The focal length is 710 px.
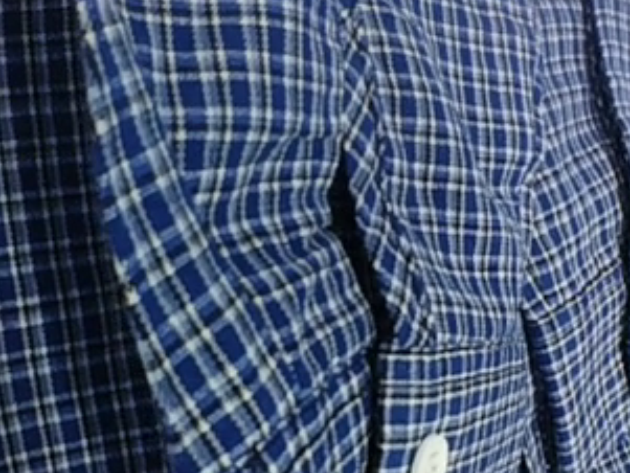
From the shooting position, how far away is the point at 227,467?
0.335 feet

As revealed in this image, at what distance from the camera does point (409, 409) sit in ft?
0.444

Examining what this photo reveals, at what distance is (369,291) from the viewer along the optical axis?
135 mm

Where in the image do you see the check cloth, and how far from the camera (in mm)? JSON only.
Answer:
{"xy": [231, 204], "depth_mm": 117}

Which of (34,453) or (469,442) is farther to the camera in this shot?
(469,442)

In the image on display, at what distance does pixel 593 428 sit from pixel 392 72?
111 mm

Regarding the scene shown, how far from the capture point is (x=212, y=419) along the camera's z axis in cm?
10.3

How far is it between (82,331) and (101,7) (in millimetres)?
55

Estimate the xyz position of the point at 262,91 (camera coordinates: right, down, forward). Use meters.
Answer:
(-0.009, -0.025, 0.118)

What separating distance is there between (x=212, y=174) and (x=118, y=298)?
0.028 m

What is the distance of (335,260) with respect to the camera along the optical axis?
13.1 cm

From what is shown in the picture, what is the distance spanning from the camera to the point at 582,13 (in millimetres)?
185

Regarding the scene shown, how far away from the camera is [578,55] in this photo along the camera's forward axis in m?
0.186

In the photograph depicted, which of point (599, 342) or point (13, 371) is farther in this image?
point (599, 342)

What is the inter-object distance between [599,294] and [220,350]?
4.55 inches

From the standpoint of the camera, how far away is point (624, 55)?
0.627 feet

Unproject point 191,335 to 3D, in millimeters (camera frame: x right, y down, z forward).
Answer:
(-19, 15, 105)

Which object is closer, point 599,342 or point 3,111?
point 3,111
